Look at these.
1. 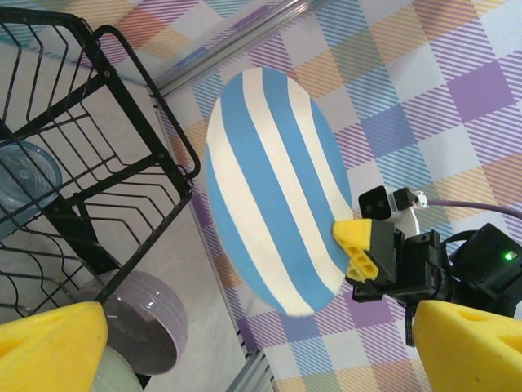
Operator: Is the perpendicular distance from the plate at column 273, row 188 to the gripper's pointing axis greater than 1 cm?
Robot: Yep
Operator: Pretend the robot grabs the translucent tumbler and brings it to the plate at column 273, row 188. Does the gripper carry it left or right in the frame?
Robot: right
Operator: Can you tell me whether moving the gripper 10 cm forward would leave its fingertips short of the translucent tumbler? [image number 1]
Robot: Yep
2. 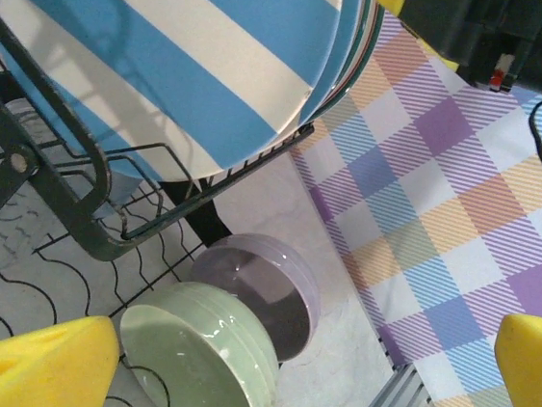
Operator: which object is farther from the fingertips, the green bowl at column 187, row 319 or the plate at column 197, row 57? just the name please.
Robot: green bowl
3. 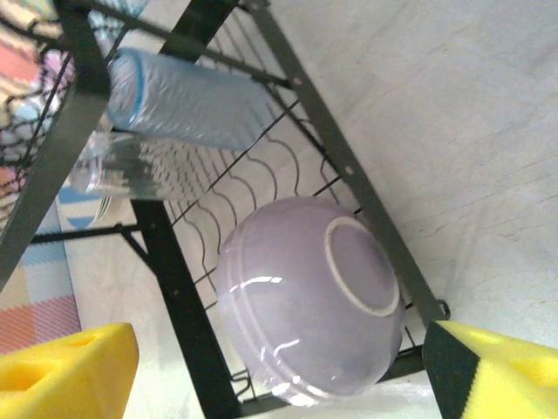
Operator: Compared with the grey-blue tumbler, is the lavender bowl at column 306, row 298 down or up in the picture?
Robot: down
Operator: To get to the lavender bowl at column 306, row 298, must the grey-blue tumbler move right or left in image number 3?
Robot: right
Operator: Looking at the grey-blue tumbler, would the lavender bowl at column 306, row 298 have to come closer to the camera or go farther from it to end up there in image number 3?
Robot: farther
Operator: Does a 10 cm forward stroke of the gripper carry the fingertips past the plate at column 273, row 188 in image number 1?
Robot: Nope
